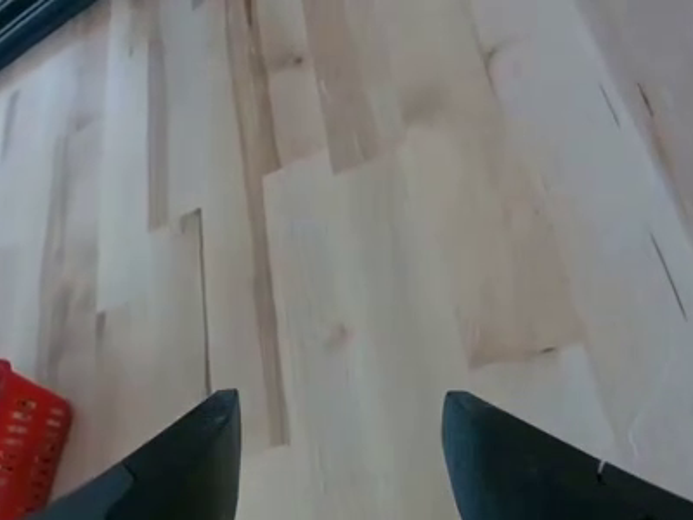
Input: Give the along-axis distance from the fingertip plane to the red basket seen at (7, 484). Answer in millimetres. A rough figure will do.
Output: 154 millimetres
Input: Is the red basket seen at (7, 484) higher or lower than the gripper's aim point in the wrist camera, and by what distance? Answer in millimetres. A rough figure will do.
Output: down by 131 millimetres
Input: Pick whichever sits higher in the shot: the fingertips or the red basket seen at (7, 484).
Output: the fingertips
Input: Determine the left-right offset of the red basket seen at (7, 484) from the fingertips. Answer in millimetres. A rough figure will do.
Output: left by 164 millimetres
